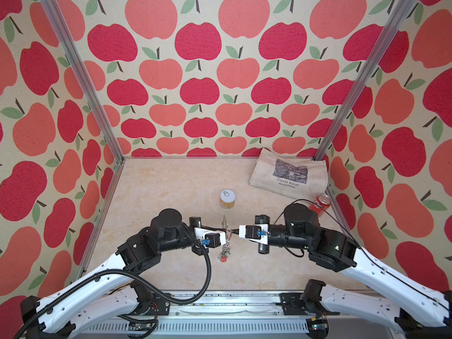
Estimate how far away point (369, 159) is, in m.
0.867
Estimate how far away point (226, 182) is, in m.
1.125
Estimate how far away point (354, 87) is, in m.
0.926
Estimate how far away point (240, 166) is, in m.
1.212
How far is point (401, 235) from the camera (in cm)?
72.0
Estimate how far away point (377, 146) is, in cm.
83.2
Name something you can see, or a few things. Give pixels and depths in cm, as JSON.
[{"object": "small round tin can", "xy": [227, 197], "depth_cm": 99.4}, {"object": "beige canvas tote bag", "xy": [302, 179], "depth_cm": 102.1}, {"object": "base rail with electronics", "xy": [169, 314], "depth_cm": 74.9}]
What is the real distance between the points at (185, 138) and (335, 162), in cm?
83.1
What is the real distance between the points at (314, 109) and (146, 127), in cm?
87.4
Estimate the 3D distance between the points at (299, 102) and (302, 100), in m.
0.014
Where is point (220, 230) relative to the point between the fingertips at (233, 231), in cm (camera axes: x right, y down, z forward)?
-4.4, -2.3, -8.5
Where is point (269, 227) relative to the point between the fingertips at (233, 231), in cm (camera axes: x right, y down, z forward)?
8.7, -2.8, -6.6
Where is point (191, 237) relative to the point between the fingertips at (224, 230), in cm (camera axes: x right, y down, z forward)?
-9.4, -0.1, -7.3
